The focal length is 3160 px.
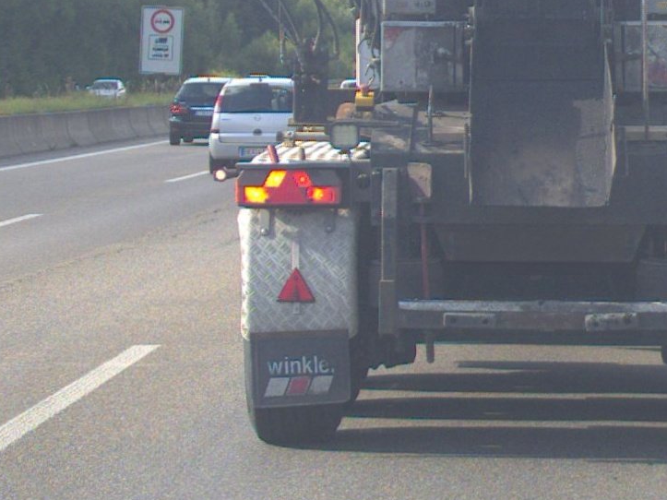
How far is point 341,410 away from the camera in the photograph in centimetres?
1259

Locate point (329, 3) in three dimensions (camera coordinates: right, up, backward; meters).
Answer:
(-0.02, 0.97, -12.48)

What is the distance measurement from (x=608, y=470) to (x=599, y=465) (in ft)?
0.51

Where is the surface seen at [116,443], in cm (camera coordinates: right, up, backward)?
(-91, -80, -1337)

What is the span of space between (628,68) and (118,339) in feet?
20.9

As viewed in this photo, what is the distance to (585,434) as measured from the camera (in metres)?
13.2

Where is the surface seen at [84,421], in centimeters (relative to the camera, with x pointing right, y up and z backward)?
(-111, -76, -1431)

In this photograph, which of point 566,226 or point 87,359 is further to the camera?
point 87,359

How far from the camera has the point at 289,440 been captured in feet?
42.0

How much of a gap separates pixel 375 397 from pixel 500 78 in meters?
1.40

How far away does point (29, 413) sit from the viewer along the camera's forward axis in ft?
47.6

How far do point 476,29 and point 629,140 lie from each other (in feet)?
2.64

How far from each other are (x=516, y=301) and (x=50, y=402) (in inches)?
91.1

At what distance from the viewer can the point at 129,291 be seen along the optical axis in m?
22.9

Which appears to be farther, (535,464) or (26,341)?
(26,341)

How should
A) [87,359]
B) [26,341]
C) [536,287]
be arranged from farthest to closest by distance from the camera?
[26,341] > [87,359] > [536,287]

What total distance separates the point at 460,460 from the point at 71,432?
1.97m

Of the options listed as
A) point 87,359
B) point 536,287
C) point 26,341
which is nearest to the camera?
point 536,287

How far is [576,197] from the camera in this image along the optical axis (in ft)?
40.4

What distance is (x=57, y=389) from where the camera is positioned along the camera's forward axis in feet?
51.4

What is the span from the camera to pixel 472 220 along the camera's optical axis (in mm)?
12493

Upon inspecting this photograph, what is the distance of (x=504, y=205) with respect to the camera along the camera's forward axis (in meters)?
12.3

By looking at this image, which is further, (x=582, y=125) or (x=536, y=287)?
(x=536, y=287)
